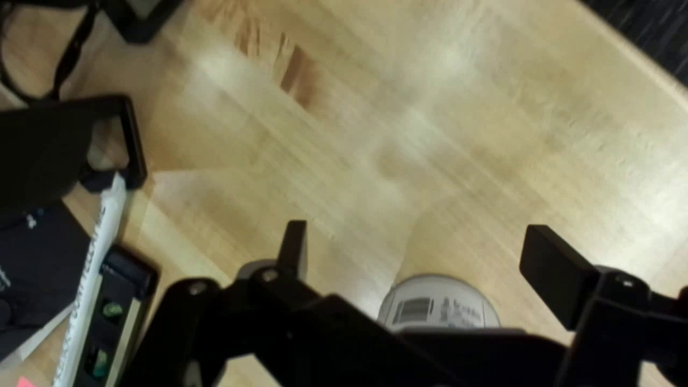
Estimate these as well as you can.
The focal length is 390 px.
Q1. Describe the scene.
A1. A black gripper reaches over a light wooden surface, with a round, pale object bearing a barcode label between its jaws at the bottom. On the left are several dark items, including a black level and a long white stick with printing on it. Much of the wooden surface is empty.

Q2. Give me the range from the camera to the white stick at (88, 285). (Unit: centimetres) Answer in a sentence.
A2. I'd say 31.7 cm.

Q3. Tell me if pixel (123, 31) is farther away than pixel (532, 315). True or false?
A3. true

Q4. So how far away from us is pixel (642, 152) in this picture? (Unit: centimetres) Answer in a sentence.
A4. It's roughly 19.5 cm from the lens.

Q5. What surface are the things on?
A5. A light wooden tabletop

Q6. camera distance: the level at (109, 322) less than the can at (438, 304)? True or false?
A6. false

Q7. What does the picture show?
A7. A view from above of a wooden tabletop, with a black gripper around a round, barcoded object and a cluster of dark items off to the left.

